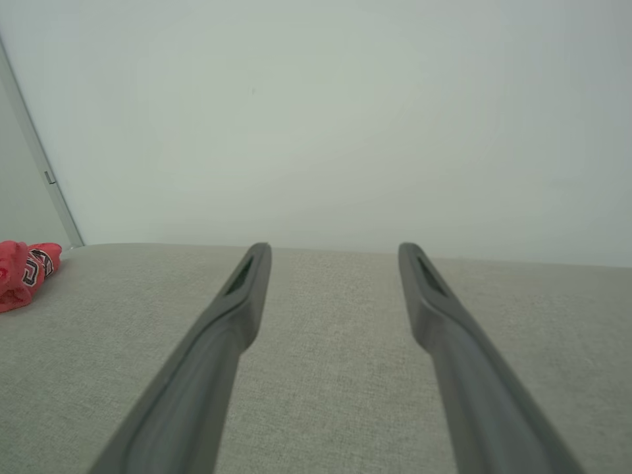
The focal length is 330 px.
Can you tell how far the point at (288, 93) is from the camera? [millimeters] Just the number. 607
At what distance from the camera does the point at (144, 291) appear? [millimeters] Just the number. 434
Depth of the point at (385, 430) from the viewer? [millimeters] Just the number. 222
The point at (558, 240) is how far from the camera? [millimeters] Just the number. 558
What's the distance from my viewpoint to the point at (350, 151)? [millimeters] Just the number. 613
